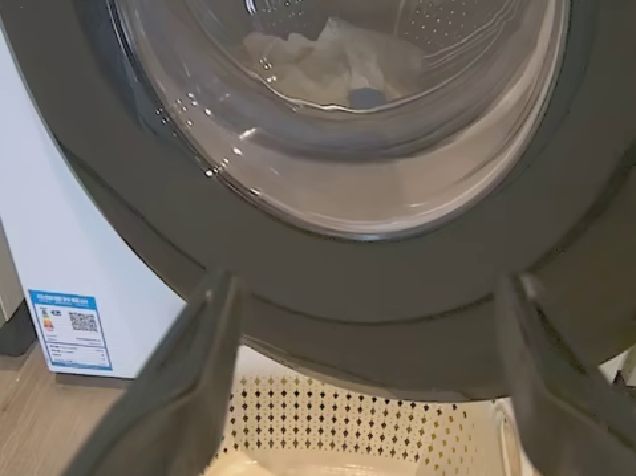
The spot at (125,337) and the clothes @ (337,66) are 376 millimetres apart.
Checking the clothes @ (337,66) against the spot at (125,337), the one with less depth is the clothes @ (337,66).
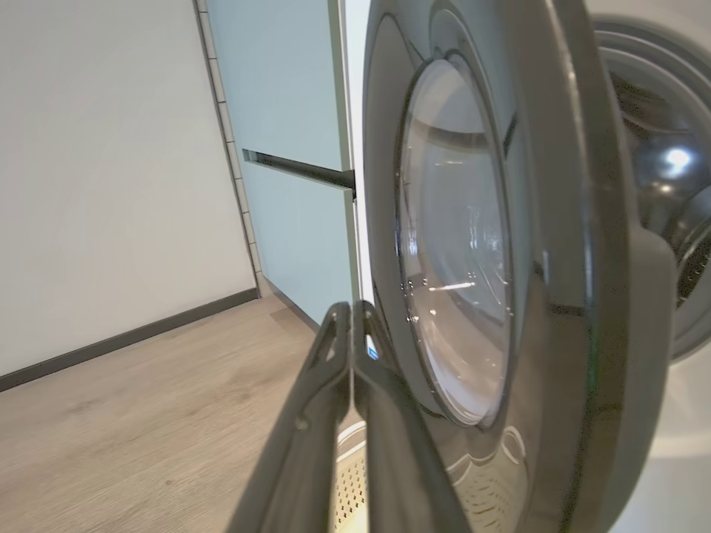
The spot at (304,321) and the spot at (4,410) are 801 millimetres apart.
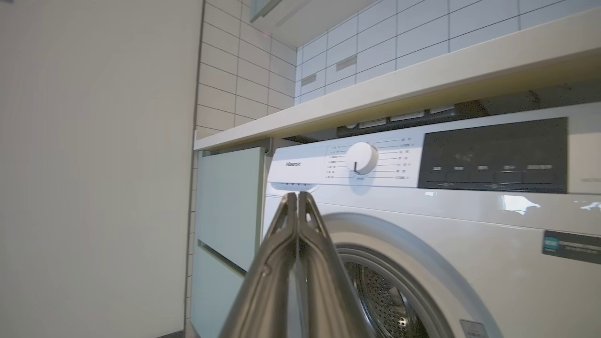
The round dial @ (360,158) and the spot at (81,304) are 1229 millimetres apart.
